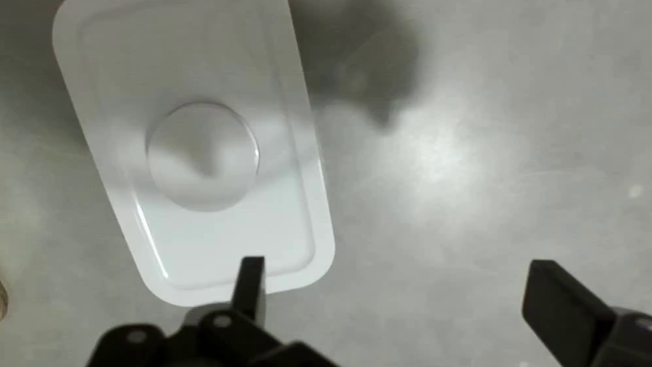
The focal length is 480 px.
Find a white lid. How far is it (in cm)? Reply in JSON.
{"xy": [176, 51], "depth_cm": 21.2}
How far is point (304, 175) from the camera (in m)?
0.233
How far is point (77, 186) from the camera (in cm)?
27.3
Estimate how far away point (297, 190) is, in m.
0.237
